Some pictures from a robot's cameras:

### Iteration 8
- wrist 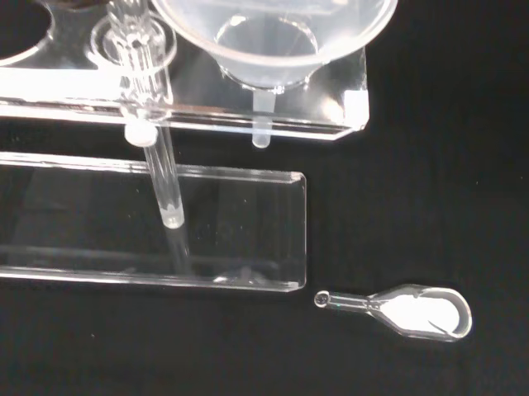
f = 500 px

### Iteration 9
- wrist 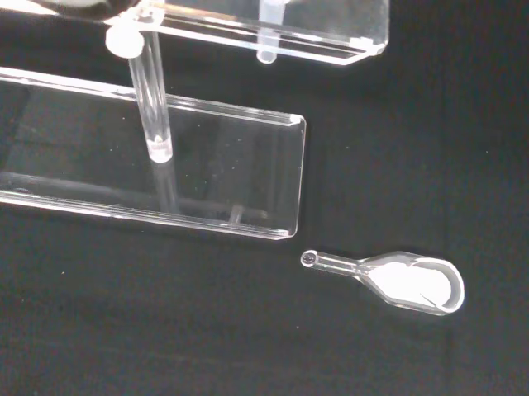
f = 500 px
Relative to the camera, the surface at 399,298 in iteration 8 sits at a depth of 0.357 metres.
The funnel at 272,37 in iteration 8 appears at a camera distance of 0.207 metres.
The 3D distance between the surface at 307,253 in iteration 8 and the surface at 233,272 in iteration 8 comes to 0.057 metres.
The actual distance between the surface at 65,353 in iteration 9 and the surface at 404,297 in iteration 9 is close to 0.212 metres.
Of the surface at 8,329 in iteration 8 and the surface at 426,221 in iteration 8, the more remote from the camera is the surface at 426,221 in iteration 8.
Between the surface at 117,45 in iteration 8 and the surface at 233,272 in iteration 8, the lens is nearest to the surface at 117,45 in iteration 8.
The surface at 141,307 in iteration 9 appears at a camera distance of 0.312 metres.
